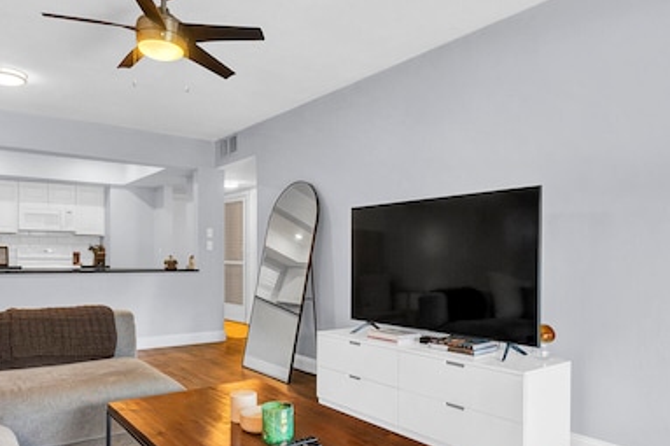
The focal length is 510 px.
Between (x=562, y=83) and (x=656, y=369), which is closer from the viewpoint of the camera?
(x=656, y=369)

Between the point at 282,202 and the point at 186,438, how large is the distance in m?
3.46

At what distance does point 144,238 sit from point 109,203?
76 centimetres

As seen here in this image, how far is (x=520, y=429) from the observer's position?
2439mm

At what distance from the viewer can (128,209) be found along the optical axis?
8.00 metres

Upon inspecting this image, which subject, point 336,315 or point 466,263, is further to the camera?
point 336,315

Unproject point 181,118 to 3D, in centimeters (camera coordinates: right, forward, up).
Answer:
(-157, 519, 105)

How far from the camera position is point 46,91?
4.33 metres

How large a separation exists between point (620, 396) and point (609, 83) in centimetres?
159

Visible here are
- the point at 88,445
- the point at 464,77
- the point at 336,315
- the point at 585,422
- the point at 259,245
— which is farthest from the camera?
the point at 259,245

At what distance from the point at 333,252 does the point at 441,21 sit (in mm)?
2018

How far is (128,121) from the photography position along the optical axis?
17.4ft

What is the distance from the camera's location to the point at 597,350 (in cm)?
272

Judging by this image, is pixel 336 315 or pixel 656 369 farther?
pixel 336 315

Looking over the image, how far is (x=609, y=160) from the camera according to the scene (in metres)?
2.74

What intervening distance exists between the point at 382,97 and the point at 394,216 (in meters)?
1.08

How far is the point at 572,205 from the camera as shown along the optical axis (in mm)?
2863

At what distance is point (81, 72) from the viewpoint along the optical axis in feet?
12.9

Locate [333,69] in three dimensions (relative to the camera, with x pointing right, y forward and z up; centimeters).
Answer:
(-3, 396, 115)

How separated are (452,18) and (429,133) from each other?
77 cm

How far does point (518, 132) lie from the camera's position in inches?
124

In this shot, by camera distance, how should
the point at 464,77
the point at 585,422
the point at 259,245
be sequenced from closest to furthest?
the point at 585,422 → the point at 464,77 → the point at 259,245

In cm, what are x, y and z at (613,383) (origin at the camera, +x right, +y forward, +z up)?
(141, 264, -83)
